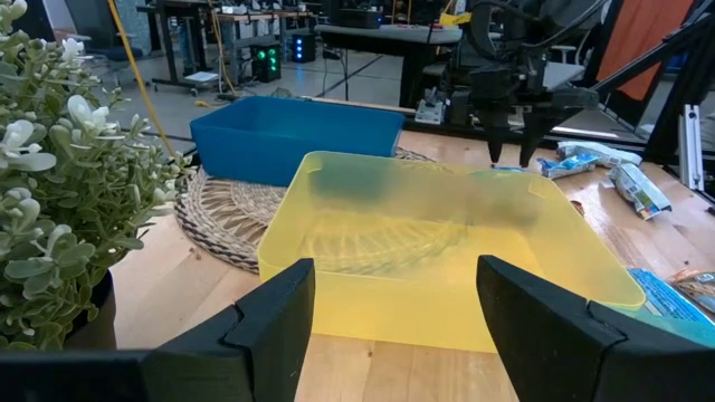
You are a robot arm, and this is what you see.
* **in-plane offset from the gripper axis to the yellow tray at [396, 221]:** Right: 3 centimeters / down: 10 centimeters
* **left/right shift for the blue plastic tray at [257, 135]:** Left: 13 centimeters
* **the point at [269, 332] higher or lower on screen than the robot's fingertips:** Lower
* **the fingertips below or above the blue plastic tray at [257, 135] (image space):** Below
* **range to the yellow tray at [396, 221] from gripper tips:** 30 centimeters
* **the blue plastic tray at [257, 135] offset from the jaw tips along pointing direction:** 33 centimeters
